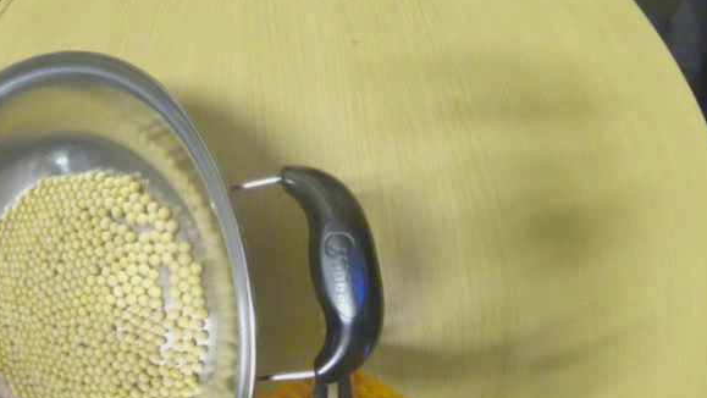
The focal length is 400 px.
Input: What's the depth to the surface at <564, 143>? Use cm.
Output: Its depth is about 19.5 centimetres.
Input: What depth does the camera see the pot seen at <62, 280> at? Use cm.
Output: 18.1 centimetres, roughly.
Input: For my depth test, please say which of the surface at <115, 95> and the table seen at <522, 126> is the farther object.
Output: Looks like the table seen at <522, 126>.
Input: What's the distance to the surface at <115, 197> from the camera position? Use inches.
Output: The depth is 7.5 inches.
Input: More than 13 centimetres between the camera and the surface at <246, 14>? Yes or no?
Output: yes
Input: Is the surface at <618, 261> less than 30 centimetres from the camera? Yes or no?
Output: yes
